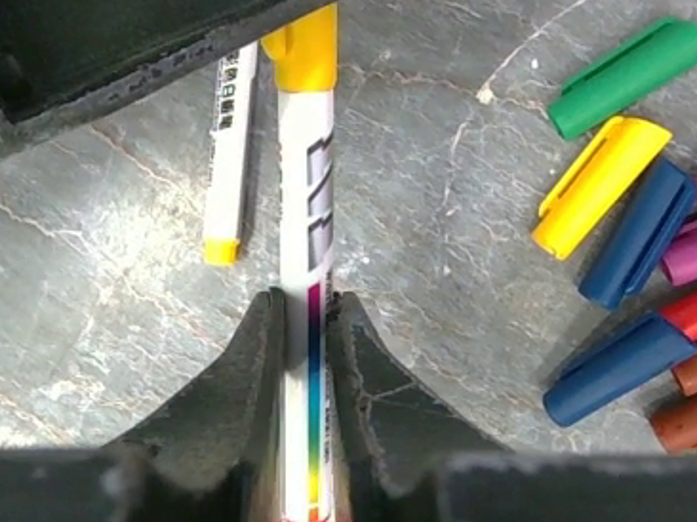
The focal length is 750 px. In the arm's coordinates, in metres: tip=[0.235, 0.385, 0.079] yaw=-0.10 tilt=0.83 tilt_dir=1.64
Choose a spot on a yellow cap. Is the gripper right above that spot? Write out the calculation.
Yellow cap: pixel (625, 145)
Spot straight below the gripper: (308, 316)
Gap right in the picture ~ 0.072 m
Gap up in the picture ~ 0.036 m
Picture right, in the arm's axes = (cos(yaw), sin(yaw)) = (cos(-0.10), sin(-0.10)) = (0.995, -0.100)
Picture up, in the arm's axes = (-sin(yaw), cos(yaw)) = (0.100, 0.995)
Move = gap right * picture right + gap up * picture up = 0.072 * (0.995, -0.100) + 0.036 * (0.100, 0.995) = (0.075, 0.029) m
Goal = tip + move = (0.235, 0.385) + (0.075, 0.029) = (0.310, 0.414) m
Length of the move = sqrt(0.075**2 + 0.029**2) = 0.080 m
Lined up (within 0.02 m)? 0.080 >= 0.02, so no
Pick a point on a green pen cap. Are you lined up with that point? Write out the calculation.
Green pen cap: pixel (675, 44)
Spot straight below the gripper: (308, 316)
Gap right in the picture ~ 0.082 m
Gap up in the picture ~ 0.061 m
Picture right, in the arm's axes = (cos(yaw), sin(yaw)) = (cos(-0.10), sin(-0.10)) = (0.995, -0.100)
Picture up, in the arm's axes = (-sin(yaw), cos(yaw)) = (0.100, 0.995)
Move = gap right * picture right + gap up * picture up = 0.082 * (0.995, -0.100) + 0.061 * (0.100, 0.995) = (0.088, 0.052) m
Goal = tip + move = (0.235, 0.385) + (0.088, 0.052) = (0.323, 0.437) m
Length of the move = sqrt(0.088**2 + 0.052**2) = 0.102 m
Lined up (within 0.02 m)? 0.102 >= 0.02, so no
